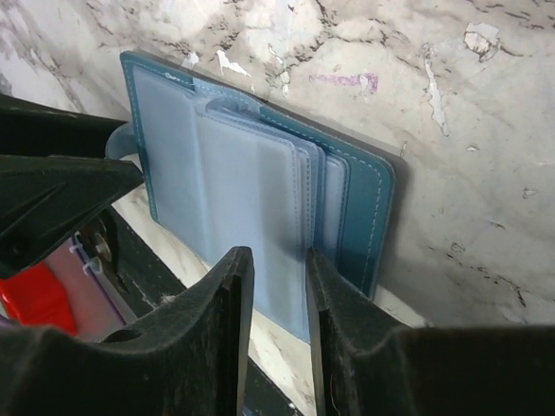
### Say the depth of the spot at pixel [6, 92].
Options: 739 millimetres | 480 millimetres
480 millimetres

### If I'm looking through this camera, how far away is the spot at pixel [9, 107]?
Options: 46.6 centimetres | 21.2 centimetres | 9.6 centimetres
21.2 centimetres

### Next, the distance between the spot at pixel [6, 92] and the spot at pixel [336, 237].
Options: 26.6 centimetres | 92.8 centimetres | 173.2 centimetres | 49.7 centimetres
49.7 centimetres

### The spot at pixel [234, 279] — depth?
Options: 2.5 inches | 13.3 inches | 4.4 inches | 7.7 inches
4.4 inches

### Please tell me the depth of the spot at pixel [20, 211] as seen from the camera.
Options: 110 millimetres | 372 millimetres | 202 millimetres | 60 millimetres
202 millimetres

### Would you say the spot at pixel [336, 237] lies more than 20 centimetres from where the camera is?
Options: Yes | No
No

